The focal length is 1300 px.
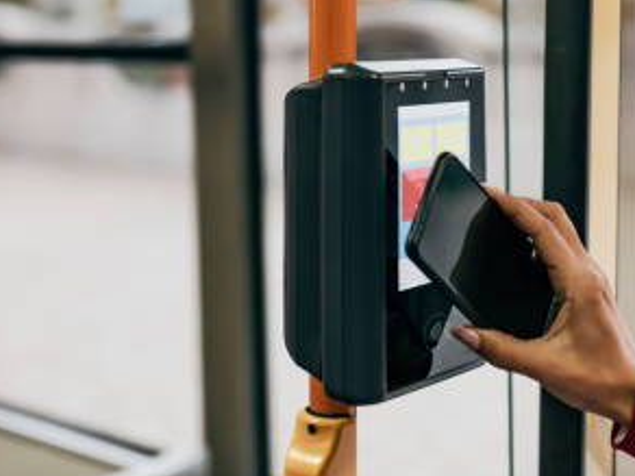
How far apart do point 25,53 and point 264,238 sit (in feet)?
2.15

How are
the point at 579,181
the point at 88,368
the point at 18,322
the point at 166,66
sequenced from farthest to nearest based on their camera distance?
the point at 18,322
the point at 88,368
the point at 166,66
the point at 579,181

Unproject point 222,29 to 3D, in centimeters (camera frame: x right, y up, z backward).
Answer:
(-18, 41, -252)

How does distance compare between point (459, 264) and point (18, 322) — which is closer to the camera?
point (459, 264)

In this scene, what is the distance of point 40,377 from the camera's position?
34.9 feet

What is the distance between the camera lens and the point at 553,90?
1.15 m

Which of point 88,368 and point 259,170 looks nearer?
point 259,170

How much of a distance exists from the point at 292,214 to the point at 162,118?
9103mm

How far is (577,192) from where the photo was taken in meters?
1.15

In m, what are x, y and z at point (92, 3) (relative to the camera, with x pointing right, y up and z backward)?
(-1.04, 1.08, -5.91)

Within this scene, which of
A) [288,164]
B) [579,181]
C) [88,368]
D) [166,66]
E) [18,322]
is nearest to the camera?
[288,164]

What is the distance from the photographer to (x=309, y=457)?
3.36ft

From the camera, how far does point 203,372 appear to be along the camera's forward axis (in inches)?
107

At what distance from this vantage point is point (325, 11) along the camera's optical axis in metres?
1.00

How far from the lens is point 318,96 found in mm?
921

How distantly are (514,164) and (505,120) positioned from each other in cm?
4

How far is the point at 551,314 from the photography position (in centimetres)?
100

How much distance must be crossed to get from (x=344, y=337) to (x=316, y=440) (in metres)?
0.13

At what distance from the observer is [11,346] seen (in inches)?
471

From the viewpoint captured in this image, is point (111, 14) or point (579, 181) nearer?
point (579, 181)

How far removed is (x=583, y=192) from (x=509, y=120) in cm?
9

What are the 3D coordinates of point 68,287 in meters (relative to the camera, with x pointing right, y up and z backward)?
(-2.66, -0.54, -13.74)

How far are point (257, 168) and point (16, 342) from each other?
969 centimetres
